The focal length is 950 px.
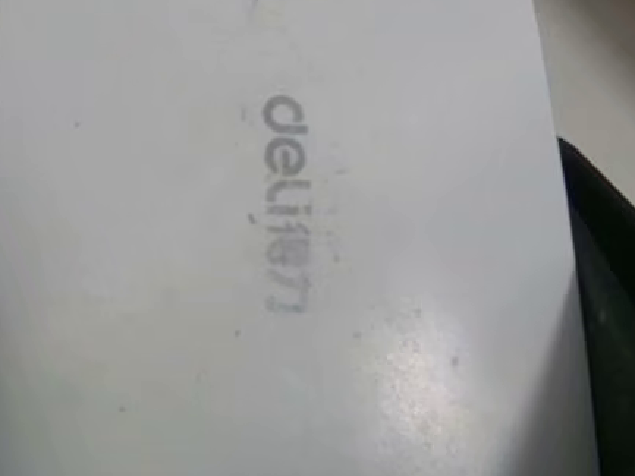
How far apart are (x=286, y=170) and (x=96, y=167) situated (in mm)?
21

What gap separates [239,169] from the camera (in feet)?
0.336

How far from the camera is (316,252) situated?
102 mm

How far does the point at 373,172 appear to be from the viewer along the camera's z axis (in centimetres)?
10.5

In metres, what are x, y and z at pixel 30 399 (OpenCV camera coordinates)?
(-0.029, 0.016, 0.093)

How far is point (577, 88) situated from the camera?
0.410 m

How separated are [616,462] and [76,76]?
2.70 inches

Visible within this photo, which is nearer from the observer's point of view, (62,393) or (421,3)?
(62,393)

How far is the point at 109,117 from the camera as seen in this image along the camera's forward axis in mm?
102

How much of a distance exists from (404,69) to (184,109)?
0.026 meters

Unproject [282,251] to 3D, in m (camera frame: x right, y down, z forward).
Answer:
(-0.004, 0.001, 0.101)

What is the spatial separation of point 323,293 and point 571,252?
28mm

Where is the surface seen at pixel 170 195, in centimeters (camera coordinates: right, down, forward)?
(-1.6, -0.5, 10.0)

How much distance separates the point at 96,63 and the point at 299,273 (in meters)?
0.033

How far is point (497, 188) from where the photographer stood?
0.355ft

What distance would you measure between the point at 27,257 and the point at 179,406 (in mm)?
22

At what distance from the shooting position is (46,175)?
99 millimetres

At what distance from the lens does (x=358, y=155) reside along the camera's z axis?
0.347 ft

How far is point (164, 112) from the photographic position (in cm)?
10.3
